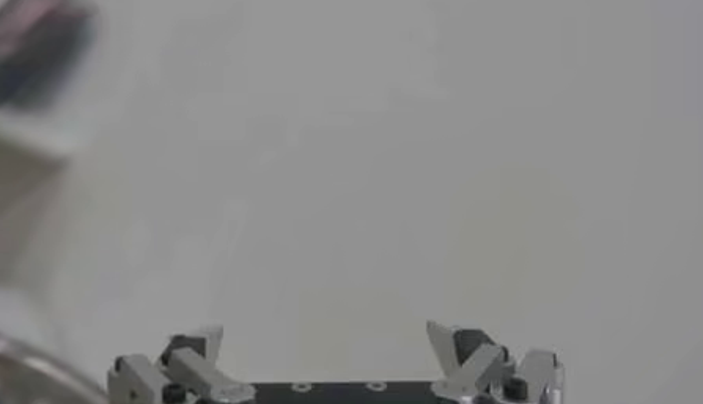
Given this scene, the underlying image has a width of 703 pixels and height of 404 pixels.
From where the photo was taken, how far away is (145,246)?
774mm

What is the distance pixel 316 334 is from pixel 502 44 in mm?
404

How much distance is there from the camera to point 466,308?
538 millimetres

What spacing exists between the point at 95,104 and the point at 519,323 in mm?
852

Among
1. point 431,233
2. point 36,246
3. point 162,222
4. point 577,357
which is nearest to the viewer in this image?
point 577,357

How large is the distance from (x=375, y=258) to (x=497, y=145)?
7.28 inches

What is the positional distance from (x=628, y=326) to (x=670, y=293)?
0.04 m

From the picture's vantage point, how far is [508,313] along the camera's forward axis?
1.703 ft

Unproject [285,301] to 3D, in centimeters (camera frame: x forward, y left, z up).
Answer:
(63.3, 8.2, -12.3)

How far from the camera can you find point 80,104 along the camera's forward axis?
98.6 centimetres

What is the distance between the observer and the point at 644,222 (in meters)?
0.50

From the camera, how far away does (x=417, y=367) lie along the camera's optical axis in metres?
0.54

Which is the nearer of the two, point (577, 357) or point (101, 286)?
point (577, 357)

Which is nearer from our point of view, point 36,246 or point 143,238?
point 143,238

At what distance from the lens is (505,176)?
22.50 inches

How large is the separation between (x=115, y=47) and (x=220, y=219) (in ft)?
1.69

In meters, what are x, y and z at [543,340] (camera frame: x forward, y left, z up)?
(0.498, -0.178, -0.130)

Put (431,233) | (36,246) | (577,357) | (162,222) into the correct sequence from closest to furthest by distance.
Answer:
(577,357)
(431,233)
(162,222)
(36,246)

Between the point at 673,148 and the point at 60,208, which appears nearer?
the point at 673,148

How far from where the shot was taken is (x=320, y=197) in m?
0.66

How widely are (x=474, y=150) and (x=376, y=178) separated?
0.387 feet

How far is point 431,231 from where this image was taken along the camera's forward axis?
58.5 cm

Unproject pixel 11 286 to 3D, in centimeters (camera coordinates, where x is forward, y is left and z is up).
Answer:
(89.3, 62.7, -15.7)
